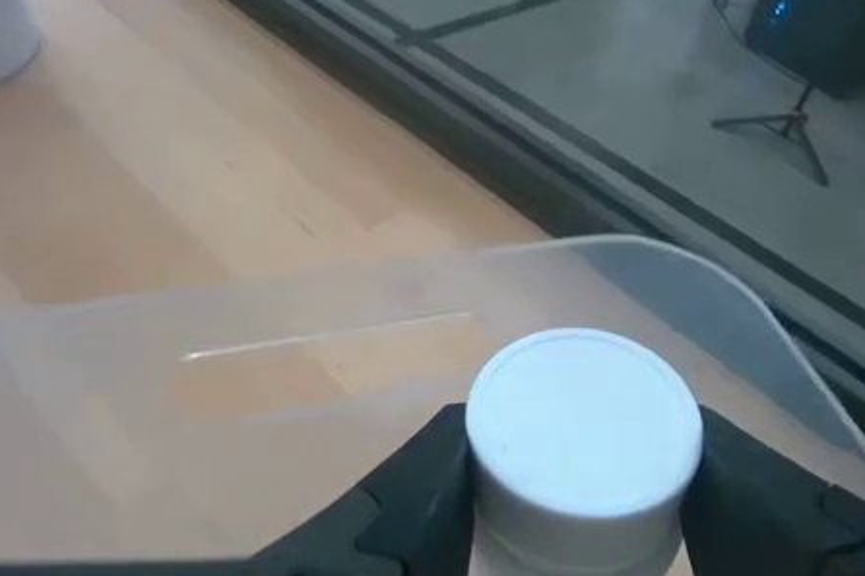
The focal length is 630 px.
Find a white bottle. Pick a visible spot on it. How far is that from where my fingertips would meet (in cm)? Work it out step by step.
Where the fingertips would meet: pixel (575, 445), depth ≈ 10.9 cm
White bottle: pixel (582, 416), depth ≈ 9.3 cm
Forward = object depth − fingertip depth = 9.3 − 10.9 = -1.6 cm
Right of the fingertips ≈ 0.0 cm
Down from the fingertips ≈ -0.7 cm
Straight-line distance = √(forward² + right² + down²) = √((-1.6)² + 0.0² + (-0.7)²) = 1.7 cm
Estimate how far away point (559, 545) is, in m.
0.088
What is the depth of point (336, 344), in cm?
18.9
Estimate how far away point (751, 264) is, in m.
1.697
